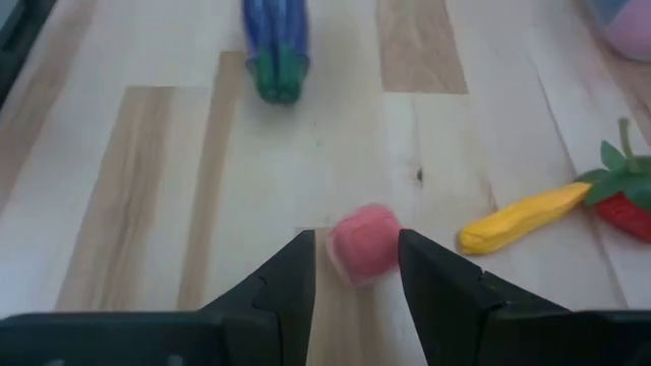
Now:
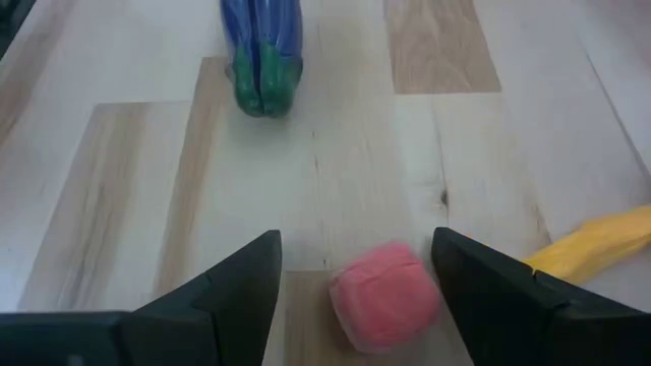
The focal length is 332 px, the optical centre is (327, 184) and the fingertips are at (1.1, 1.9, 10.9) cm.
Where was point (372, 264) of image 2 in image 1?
[362, 217]
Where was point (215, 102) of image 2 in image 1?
[233, 90]
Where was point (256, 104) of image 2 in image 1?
[274, 94]
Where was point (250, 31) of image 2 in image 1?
[269, 33]
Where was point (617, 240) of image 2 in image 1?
[546, 208]
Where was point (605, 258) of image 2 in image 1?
[537, 220]
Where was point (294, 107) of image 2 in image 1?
[301, 97]
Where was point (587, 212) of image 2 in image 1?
[524, 189]
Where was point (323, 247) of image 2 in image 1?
[326, 210]
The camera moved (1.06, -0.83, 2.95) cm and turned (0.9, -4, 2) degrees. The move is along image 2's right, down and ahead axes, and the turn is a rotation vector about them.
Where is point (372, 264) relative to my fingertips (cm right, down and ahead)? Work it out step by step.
Same point in image 1: (362, 217)
Lens distortion: small
Corrected for the turn = (362, 217) rotated by (-0.9, 4, -2) degrees = (387, 221)
Disparity in y = 221 - 264 = -43 px
Pixels from centre = 221 - 184 = 37 px
Depth = (focal length * move down - pixels from centre * move ahead) / disparity = (332 * (-0.83) - 37 * 2.95) / (-43) = (-275.56 - 109.15) / (-43) = -384.71 / (-43) = 8.9 cm
Right of the camera = (x - centre x) * depth / focal length = (372 - 327) * 8.9 / 332 = 1.2 cm
Down from the camera = (y - centre y) * depth / focal length = (264 - 184) * 8.9 / 332 = 2.1 cm
Offset = (right, down, depth) - fingertips = (1.2, 2.1, 8.9) - (1.1, 1.9, 10.9) = (0.1, 0.2, -2.0) cm
If I closed now, would that point be between the fingertips? yes
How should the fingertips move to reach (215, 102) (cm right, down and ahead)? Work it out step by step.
Same point in image 1: (233, 90)
Lens distortion: small
Corrected for the turn = (233, 90) rotated by (-0.9, 4, -2) degrees = (255, 100)
Disparity in x = 255 - 215 = 40 px
Pixels from centre = 255 - 327 = -72 px
Depth = (focal length * move right - pixels from centre * move ahead) / disparity = (332 * 1.06 - (-72) * 2.95) / 40 = (351.92 - (-212.4)) / 40 = 564.32 / 40 = 14.1 cm
Right of the camera = (x - centre x) * depth / focal length = (215 - 327) * 14.1 / 332 = -4.8 cm
Down from the camera = (y - centre y) * depth / focal length = (102 - 184) * 14.1 / 332 = -3.5 cm
Offset = (right, down, depth) - fingertips = (-4.8, -3.5, 14.1) - (1.1, 1.9, 10.9) = (-5.9, -5.4, 3.2) cm
If I closed now, would that point be between the fingertips? no
